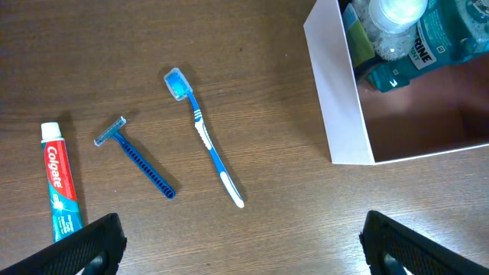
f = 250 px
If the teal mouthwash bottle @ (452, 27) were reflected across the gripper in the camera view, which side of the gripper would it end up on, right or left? left
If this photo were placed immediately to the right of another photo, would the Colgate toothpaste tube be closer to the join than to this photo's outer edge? yes
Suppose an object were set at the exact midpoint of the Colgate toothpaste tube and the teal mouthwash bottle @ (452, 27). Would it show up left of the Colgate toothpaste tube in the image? no
